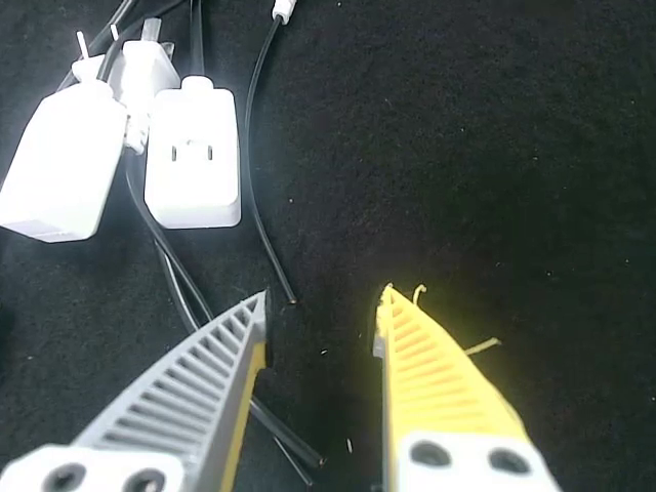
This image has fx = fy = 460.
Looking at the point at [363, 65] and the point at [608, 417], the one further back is the point at [363, 65].
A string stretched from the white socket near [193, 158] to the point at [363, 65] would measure 9.8cm.
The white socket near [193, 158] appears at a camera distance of 15.9cm.
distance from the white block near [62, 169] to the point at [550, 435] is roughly 18.3cm
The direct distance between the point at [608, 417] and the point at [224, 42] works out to 21.3cm.
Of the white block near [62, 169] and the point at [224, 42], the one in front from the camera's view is the white block near [62, 169].
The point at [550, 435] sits 15.7cm from the camera.
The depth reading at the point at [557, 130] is 20.7cm.
